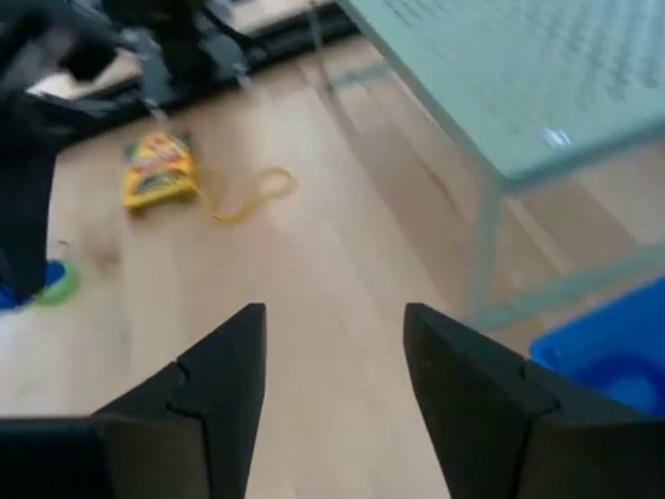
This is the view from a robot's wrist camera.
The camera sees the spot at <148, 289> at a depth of 37.6 cm.
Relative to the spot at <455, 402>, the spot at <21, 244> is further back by 10.1 cm.
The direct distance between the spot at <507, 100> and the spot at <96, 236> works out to 37.8 cm.
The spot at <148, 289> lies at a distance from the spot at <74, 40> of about 23.0 cm.
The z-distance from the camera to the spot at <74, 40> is 18.8 cm.
